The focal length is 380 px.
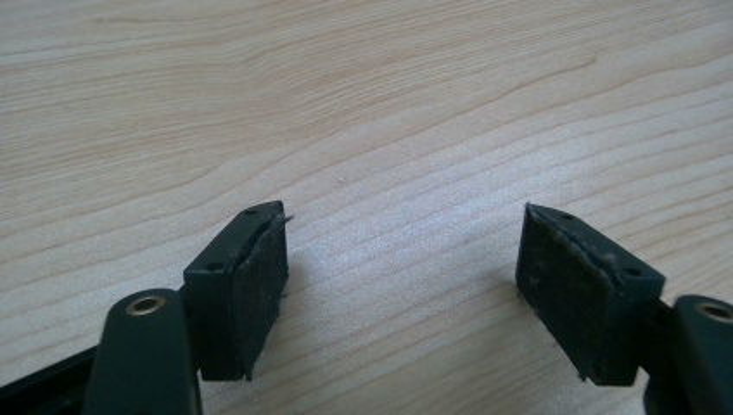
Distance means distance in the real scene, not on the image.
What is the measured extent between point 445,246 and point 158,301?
0.085m

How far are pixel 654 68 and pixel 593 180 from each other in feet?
0.251

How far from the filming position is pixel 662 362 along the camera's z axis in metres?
0.064

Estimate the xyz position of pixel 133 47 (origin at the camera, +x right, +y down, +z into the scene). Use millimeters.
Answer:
(-97, -67, 156)

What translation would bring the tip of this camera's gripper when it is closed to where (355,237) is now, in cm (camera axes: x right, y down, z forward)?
(-1.3, 0.2, 0.8)

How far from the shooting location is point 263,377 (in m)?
0.104

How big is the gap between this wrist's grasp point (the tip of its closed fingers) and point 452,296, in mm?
26

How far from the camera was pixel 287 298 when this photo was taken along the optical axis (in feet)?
0.372

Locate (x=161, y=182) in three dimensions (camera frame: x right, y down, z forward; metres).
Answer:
(-0.069, -0.009, 0.126)

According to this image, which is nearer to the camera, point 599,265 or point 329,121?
point 599,265

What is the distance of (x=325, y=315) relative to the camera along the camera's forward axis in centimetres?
11.2

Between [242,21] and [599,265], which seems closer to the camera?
[599,265]

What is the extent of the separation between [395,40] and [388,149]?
6.0cm

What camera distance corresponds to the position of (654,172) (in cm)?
13.5

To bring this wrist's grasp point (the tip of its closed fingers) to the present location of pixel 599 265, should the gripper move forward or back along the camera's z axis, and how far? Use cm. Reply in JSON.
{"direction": "back", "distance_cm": 4.1}

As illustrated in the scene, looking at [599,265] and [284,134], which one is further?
[284,134]

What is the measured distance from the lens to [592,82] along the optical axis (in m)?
0.157

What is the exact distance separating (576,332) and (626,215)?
0.228 ft

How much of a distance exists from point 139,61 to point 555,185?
0.554 ft

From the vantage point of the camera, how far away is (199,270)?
0.206 ft

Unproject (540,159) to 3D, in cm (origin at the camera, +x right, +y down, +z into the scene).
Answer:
(6.3, -1.7, 13.6)

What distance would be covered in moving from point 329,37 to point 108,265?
4.82 inches

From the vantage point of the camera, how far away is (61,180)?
12.4 centimetres

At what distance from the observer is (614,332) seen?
0.069 metres

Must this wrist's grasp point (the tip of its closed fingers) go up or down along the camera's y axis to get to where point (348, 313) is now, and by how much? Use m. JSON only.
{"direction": "down", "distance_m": 0.024}

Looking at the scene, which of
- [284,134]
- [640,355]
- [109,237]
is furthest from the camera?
[284,134]

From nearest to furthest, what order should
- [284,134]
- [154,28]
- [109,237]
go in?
1. [109,237]
2. [284,134]
3. [154,28]
